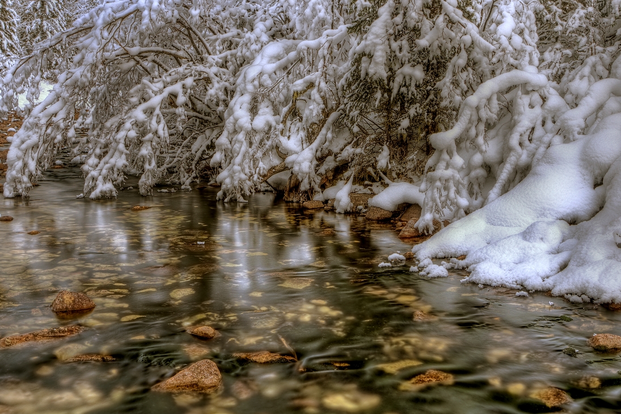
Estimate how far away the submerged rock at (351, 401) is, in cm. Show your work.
Opposite edges: (323, 405), (380, 398)
True size ≈ 24.6 cm
Size in pixels = √((380 − 323)² + (405 − 398)²) = 57 px
Focal length ≈ 490 px
Depth = focal length × true size / size in pixels = 490 × 24.6 / 57 = 211.5 cm
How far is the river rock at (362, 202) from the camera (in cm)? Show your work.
Opposite edges: (349, 194), (374, 194)
True size ≈ 37.6 cm
Size in pixels = 374 − 349 = 25 px
Depth = focal length × true size / size in pixels = 490 × 37.6 / 25 = 737.0 cm
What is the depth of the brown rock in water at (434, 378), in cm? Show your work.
Opposite edges: (409, 380), (453, 379)
True size ≈ 20.7 cm
Size in pixels = √((453 − 409)² + (380 − 379)²) = 44 px
Depth = focal length × true size / size in pixels = 490 × 20.7 / 44 = 230.5 cm
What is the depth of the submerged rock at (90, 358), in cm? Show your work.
Opposite edges: (65, 359), (115, 359)
True size ≈ 25.2 cm
Size in pixels = 115 − 65 = 50 px
Depth = focal length × true size / size in pixels = 490 × 25.2 / 50 = 247.0 cm
